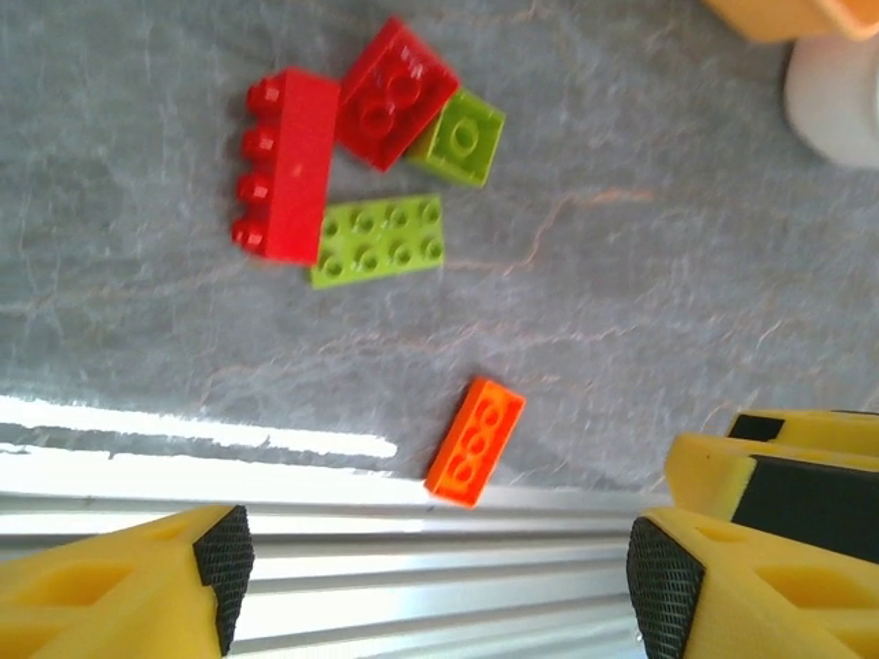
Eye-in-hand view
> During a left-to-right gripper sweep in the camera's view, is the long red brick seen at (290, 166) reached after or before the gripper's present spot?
before
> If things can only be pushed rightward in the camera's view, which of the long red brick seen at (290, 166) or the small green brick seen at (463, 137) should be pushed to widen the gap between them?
the small green brick
